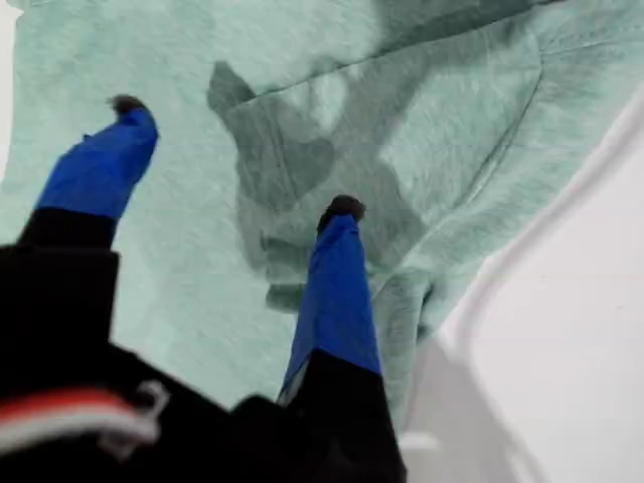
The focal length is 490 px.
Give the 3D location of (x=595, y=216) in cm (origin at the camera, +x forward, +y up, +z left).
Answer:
(17.3, 0.9, -9.6)

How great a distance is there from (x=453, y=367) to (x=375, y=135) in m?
0.102

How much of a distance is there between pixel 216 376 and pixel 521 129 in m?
0.198

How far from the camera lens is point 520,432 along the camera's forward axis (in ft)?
0.662

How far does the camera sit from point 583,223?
175mm

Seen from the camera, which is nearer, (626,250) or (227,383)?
(626,250)

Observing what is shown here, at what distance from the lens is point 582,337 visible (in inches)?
7.24

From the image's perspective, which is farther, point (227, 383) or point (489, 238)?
point (227, 383)

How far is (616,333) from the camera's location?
7.04 inches

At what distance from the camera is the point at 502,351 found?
0.197 meters

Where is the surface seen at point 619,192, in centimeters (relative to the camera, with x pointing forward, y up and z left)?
(16.8, 1.7, -10.1)

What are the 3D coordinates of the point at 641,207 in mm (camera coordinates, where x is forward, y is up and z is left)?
(167, 11, -108)

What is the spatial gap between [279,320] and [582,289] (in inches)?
5.21

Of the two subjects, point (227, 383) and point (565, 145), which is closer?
point (565, 145)

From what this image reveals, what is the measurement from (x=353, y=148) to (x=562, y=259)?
0.087m

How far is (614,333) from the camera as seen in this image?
0.588ft

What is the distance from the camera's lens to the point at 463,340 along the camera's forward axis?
0.204 meters

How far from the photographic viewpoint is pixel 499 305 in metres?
0.195

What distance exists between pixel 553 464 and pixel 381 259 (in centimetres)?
10.9

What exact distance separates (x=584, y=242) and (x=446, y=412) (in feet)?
0.300

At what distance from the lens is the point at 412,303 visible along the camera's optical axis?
7.40 inches
